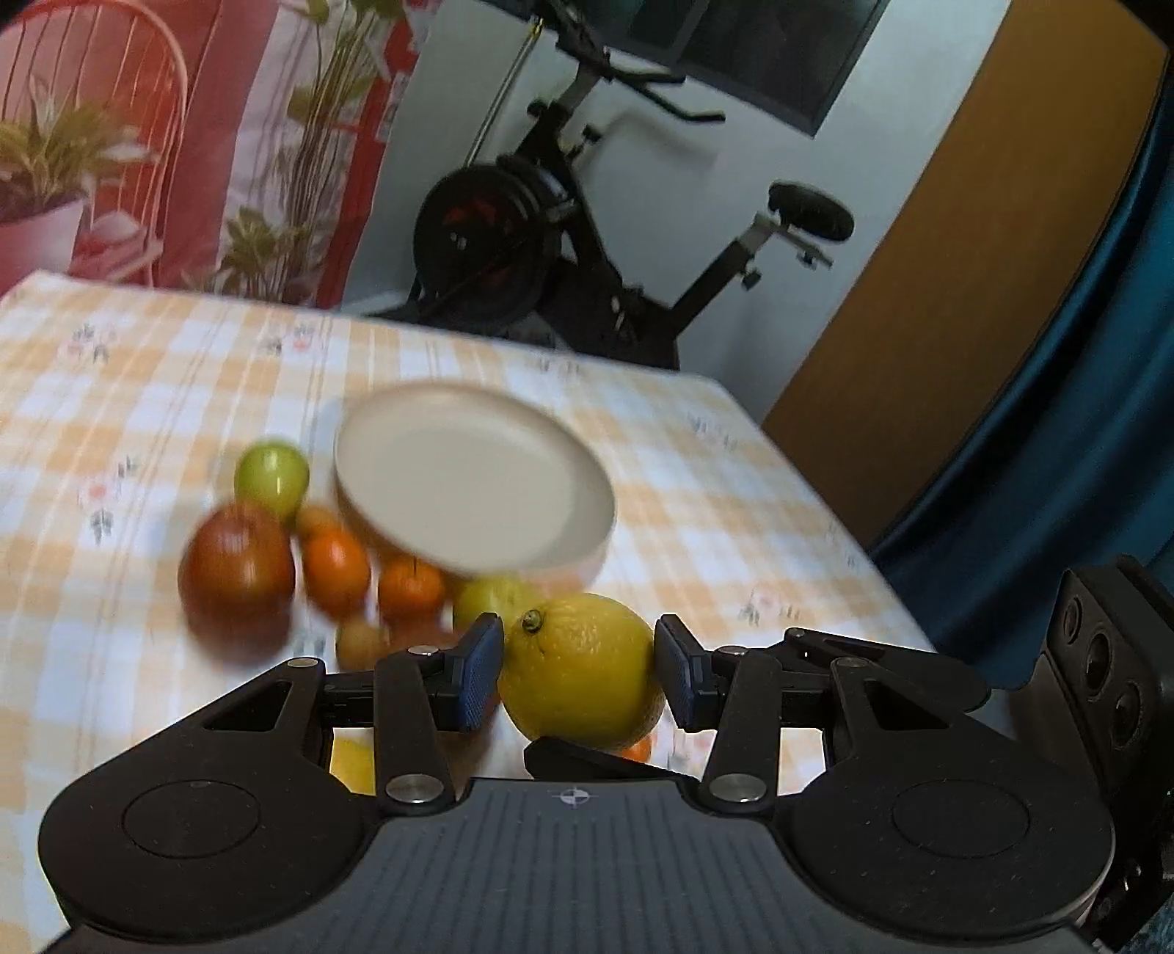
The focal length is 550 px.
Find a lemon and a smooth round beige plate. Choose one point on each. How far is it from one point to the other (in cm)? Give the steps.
Lemon: pixel (577, 677), depth ≈ 14.4 cm
Smooth round beige plate: pixel (475, 481), depth ≈ 37.7 cm
Gap across the image ≈ 9.2 cm
Depth gap = 37.7 - 14.4 = 23.3 cm
Total distance = sqrt(gap across the image^2 + depth gap^2) = sqrt(9.2^2 + 23.3^2) = 25.1 cm
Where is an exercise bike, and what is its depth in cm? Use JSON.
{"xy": [491, 227], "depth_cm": 129.8}
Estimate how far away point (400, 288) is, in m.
1.625
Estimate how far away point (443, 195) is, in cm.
132.6
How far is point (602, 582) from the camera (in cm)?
36.1
